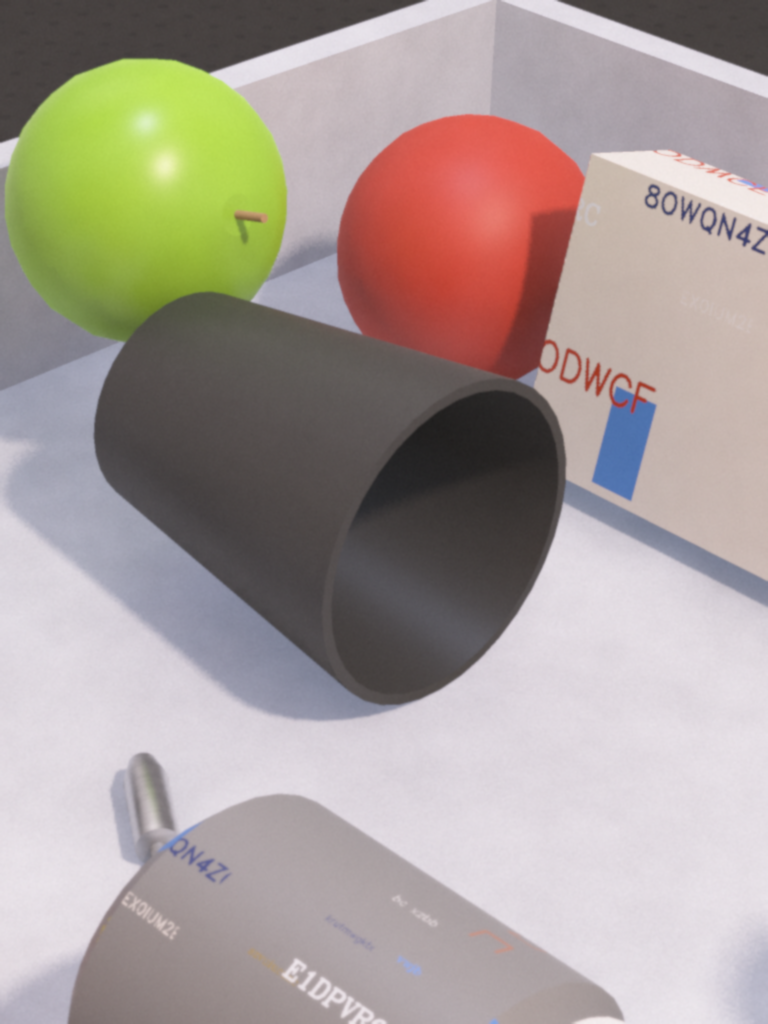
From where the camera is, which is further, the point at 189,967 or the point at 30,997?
the point at 30,997

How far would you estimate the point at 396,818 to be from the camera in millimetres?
599

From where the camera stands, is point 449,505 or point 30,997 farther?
point 449,505

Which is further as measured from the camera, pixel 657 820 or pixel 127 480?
pixel 127 480

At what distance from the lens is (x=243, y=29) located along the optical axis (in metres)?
2.718

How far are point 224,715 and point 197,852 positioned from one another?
163mm

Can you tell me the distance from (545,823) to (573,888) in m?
0.024

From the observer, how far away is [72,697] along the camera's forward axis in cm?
63.5

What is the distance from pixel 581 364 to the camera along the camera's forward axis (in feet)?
2.321

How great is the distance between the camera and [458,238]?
0.726 m

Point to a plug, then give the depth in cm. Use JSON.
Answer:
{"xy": [149, 805], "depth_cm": 58.3}

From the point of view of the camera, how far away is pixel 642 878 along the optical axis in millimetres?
583

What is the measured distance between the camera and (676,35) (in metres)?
2.746

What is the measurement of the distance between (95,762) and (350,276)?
0.649 ft

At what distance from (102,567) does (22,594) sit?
0.024 m

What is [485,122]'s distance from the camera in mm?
748

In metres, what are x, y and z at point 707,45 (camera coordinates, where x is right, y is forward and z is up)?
(0.348, 2.724, 0.502)

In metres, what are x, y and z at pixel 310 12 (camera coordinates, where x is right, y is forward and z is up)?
(-0.080, 2.768, 0.546)
